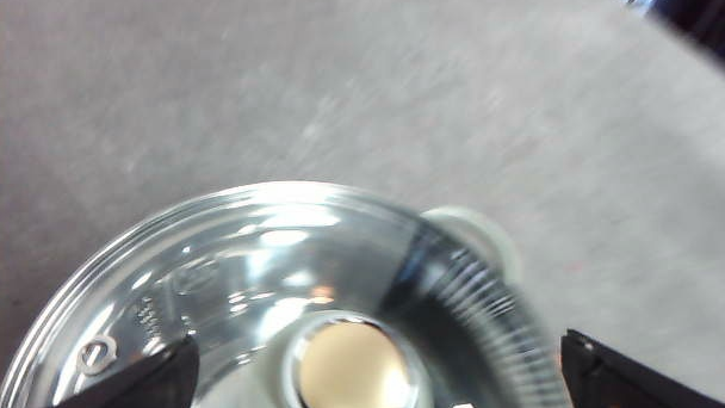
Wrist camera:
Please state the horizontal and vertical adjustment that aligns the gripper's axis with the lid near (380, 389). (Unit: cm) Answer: To point right at the lid near (380, 389), I need to shift 0.0 cm to the right and 4.1 cm down.
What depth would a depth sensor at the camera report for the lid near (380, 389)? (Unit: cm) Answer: In camera coordinates, the lid near (380, 389) has a depth of 18.6 cm.
